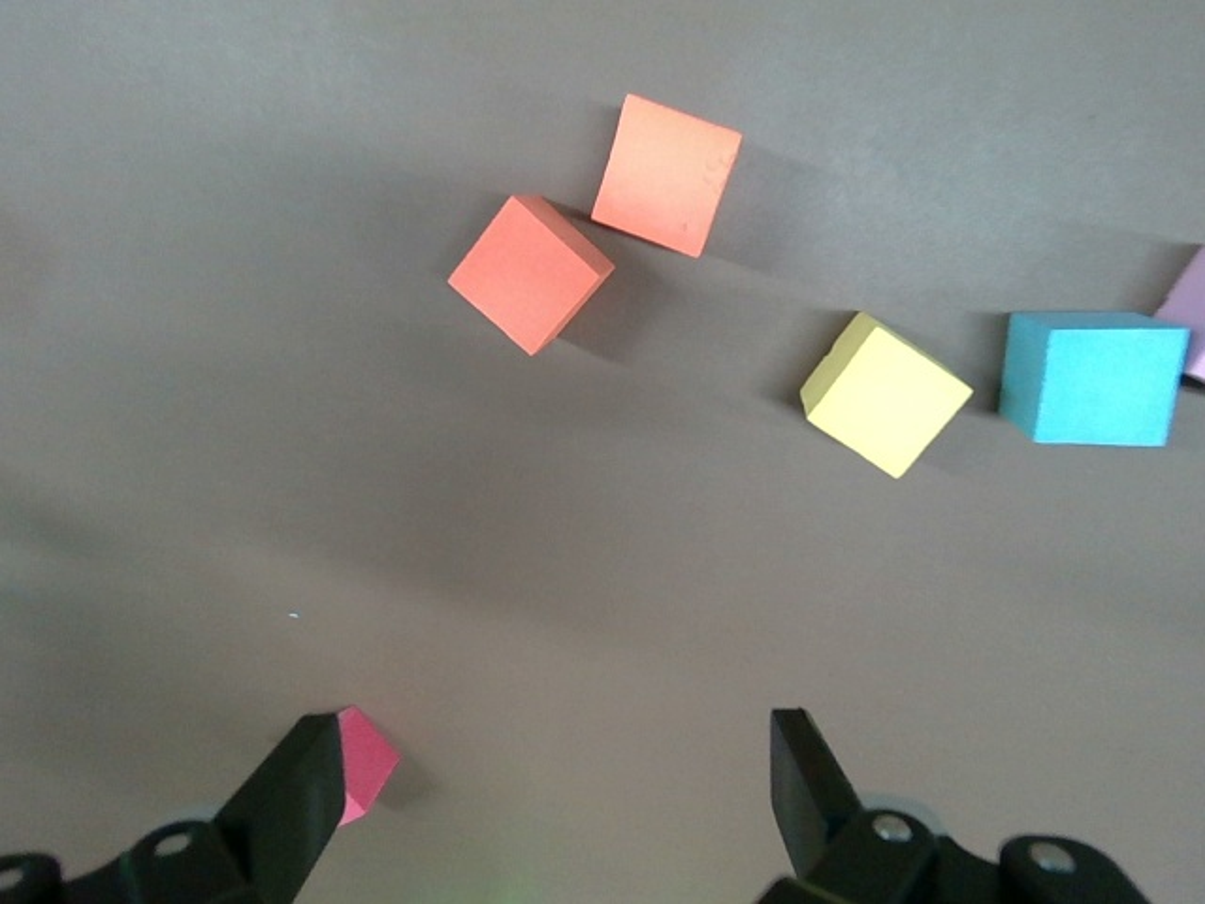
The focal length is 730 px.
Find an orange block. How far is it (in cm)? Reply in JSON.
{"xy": [533, 268], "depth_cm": 38.9}
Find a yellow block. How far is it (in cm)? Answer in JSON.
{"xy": [880, 396], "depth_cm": 37.7}
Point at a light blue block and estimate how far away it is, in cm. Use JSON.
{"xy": [1089, 377], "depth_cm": 36.0}
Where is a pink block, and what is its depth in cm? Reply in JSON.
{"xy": [369, 758], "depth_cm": 57.0}
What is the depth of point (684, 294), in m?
0.436
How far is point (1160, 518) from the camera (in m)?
0.428
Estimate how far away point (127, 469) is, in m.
0.543
